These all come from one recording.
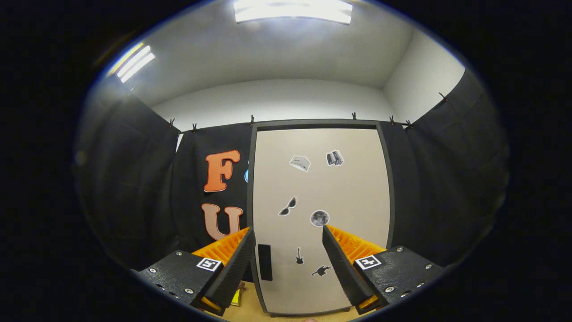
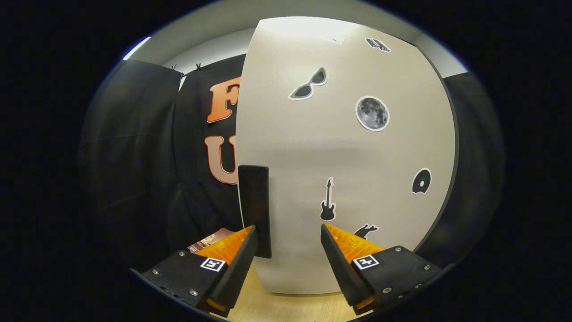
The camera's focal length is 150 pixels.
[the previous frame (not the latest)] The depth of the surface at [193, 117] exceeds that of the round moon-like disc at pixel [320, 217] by 114.4 centimetres.
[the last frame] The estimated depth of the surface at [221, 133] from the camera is 73.9 centimetres.
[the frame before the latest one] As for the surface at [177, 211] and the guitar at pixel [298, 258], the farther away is the surface at [177, 211].
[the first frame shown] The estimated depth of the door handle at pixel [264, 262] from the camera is 25.7 centimetres.
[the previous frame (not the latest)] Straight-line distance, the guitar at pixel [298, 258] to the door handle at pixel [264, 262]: 7.9 centimetres.
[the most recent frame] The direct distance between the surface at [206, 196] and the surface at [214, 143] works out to 37.5 centimetres.
